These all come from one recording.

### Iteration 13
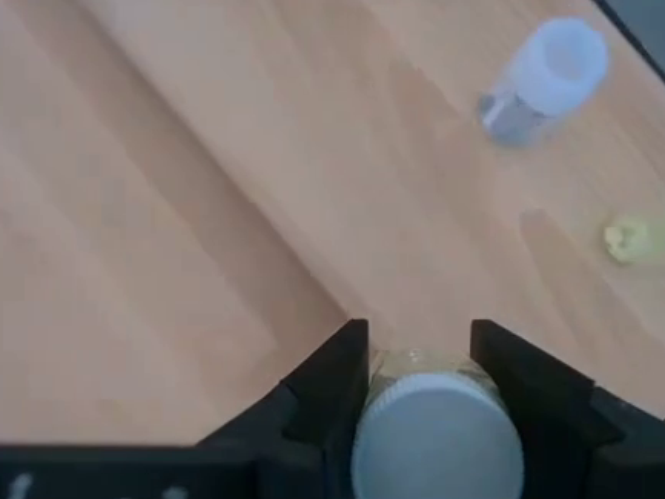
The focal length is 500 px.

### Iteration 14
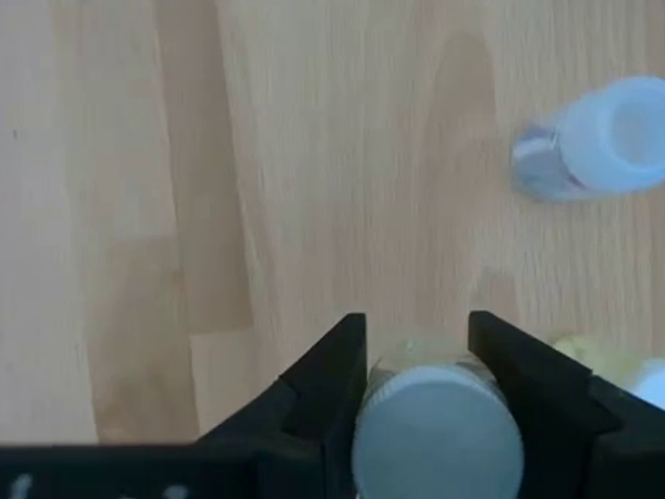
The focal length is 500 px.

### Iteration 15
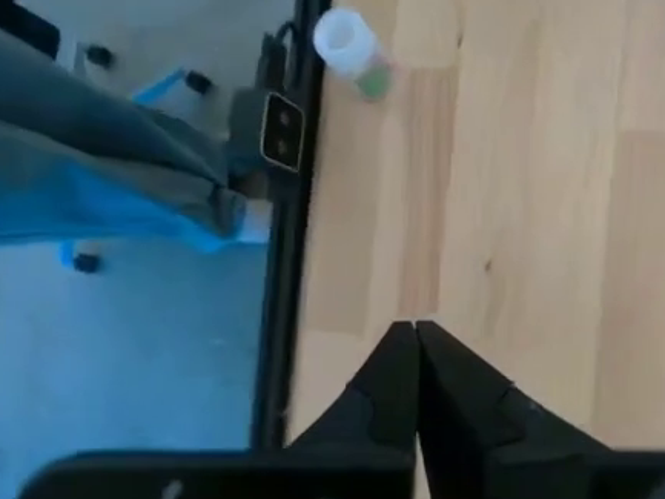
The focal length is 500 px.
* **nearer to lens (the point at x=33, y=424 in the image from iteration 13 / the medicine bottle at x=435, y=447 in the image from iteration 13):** medicine bottle at x=435, y=447 in the image from iteration 13
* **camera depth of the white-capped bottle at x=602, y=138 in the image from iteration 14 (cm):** 13.8
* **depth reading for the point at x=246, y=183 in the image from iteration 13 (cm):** 24.0
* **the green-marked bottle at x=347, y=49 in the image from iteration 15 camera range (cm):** 28.3
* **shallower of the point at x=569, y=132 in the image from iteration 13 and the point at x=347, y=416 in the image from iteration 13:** point at x=347, y=416 in the image from iteration 13
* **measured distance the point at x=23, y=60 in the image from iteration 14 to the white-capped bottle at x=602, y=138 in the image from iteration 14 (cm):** 24.8
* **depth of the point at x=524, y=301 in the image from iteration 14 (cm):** 19.4
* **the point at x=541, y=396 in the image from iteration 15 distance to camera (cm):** 28.3
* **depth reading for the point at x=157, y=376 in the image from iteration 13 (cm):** 27.4
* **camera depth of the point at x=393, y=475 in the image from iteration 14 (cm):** 7.3
